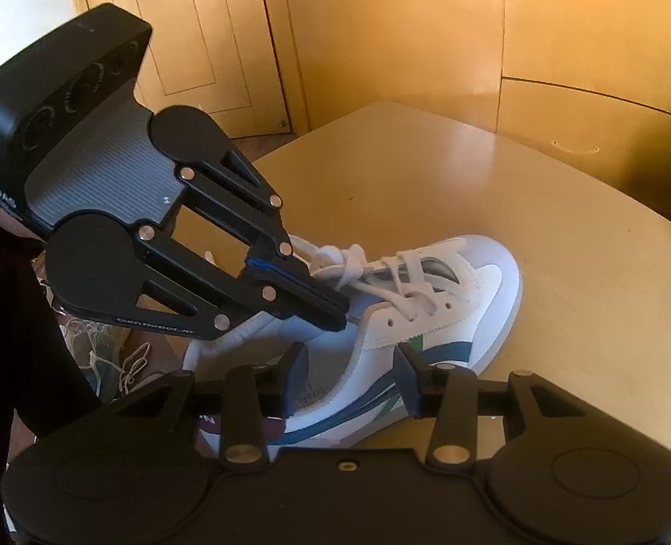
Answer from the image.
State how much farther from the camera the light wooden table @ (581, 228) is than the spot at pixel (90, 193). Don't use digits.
nine inches
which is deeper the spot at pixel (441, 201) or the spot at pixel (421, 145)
the spot at pixel (421, 145)
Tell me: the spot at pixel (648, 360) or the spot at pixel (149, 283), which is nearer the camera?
the spot at pixel (149, 283)
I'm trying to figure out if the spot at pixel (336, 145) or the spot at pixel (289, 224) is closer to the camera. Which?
the spot at pixel (289, 224)
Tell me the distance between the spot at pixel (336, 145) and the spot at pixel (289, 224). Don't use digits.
seven inches
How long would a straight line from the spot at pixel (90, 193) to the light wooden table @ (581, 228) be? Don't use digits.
seventeen inches
